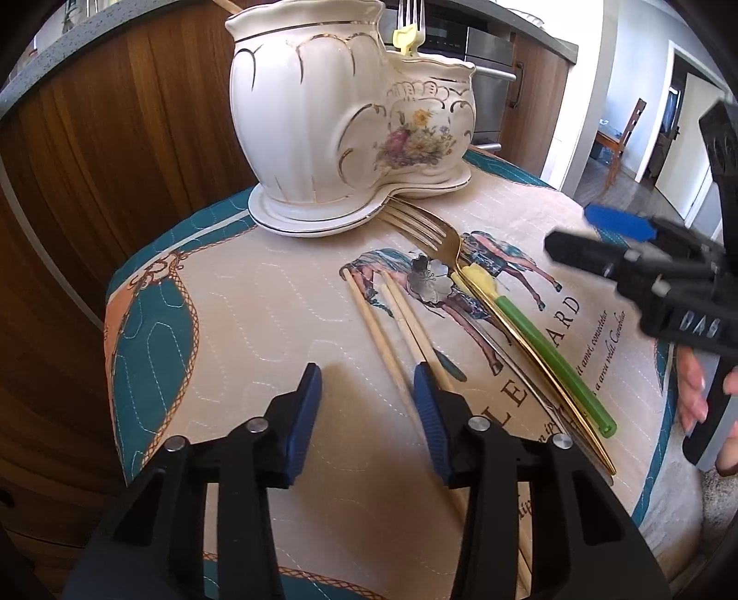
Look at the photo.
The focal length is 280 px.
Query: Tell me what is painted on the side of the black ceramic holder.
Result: The holder is white; flowers are painted on it.
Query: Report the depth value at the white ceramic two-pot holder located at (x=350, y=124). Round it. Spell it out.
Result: Five inches.
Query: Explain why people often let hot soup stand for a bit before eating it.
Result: It lets the soup cool so that it doesn't burn the mouth.
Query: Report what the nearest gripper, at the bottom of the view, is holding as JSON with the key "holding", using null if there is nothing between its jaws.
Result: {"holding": null}
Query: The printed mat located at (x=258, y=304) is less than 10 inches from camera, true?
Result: Yes.
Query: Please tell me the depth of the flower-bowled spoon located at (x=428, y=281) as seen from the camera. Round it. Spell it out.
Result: Six inches.
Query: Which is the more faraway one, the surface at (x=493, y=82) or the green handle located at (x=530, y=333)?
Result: The surface at (x=493, y=82).
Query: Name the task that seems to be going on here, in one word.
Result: Sorting
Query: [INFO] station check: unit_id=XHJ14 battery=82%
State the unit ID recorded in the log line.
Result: XHJ14
